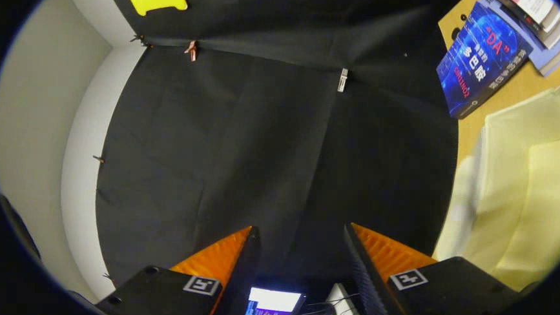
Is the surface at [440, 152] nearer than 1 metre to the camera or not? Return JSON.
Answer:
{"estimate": true}
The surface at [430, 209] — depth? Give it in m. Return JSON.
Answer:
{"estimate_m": 0.65}
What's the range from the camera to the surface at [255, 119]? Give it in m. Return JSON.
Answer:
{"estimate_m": 0.83}
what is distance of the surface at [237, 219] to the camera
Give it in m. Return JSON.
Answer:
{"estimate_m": 0.78}
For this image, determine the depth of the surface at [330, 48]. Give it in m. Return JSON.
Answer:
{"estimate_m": 0.71}
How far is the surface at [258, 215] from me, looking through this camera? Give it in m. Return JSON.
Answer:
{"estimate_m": 0.77}
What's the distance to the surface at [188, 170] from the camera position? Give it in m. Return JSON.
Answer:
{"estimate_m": 0.83}
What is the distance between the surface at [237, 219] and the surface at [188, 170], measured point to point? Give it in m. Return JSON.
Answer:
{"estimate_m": 0.31}
